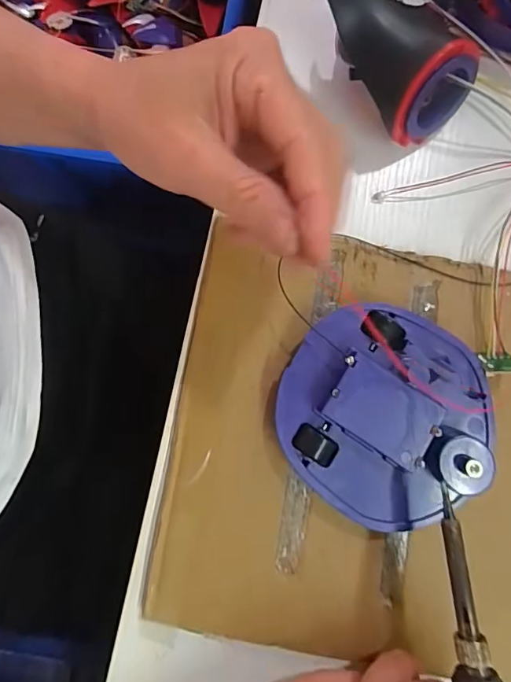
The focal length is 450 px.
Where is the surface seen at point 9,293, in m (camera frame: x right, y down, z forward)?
(-0.175, -0.039, 0.312)

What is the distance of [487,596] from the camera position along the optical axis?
0.836 feet

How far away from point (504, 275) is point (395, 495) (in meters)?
0.139

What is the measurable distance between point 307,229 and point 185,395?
0.149 meters

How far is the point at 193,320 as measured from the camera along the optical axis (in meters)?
0.267

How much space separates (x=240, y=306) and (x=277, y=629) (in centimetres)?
16.8

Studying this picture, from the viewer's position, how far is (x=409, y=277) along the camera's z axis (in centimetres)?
26.6

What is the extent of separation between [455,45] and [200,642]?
0.339 metres

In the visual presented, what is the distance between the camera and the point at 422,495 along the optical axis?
0.250 metres

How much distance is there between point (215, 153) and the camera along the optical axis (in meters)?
0.153

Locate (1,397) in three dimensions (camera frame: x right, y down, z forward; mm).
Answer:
(-166, 30, 299)

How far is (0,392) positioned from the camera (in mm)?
299

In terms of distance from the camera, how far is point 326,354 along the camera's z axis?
24.9 centimetres

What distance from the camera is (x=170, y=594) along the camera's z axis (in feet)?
0.859

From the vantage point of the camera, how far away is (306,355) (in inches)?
9.85

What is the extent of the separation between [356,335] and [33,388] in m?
0.223

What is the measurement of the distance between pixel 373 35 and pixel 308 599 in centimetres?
29.8

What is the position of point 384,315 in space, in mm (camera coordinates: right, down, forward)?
(70, -19, 248)
